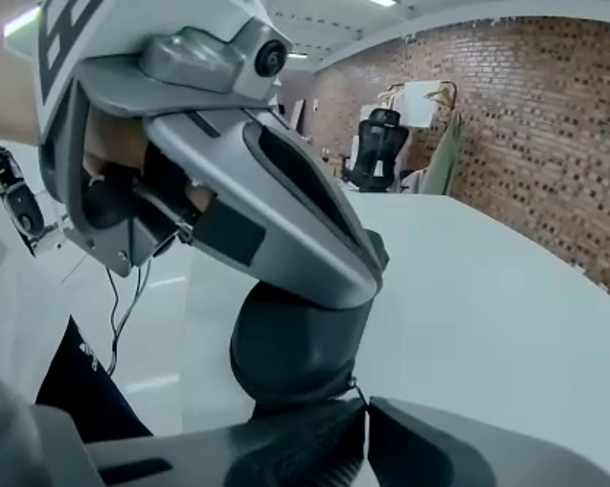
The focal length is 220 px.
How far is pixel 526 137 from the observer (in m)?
1.245

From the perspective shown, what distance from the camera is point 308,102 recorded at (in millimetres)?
6124

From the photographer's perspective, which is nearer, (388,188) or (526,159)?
(526,159)

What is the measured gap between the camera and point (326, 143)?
5.269 metres

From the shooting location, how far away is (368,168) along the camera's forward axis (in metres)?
2.147

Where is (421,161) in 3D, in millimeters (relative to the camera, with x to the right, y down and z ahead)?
(1358, -1078, 2463)

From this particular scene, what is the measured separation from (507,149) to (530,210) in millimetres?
608

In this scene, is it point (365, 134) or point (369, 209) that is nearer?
point (369, 209)

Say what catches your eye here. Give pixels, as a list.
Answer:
- glasses case [295,341]

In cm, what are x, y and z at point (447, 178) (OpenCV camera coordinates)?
(128.4, -67.3, 180.4)

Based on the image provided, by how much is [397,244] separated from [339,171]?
11.899ft

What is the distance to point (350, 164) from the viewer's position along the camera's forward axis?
2.363 metres

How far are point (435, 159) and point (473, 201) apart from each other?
62.9 cm

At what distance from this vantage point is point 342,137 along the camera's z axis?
4473 millimetres

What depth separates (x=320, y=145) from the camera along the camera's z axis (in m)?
5.612

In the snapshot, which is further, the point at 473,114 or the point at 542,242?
the point at 473,114

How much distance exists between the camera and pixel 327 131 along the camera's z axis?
5.112 metres

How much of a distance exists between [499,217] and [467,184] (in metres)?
0.512
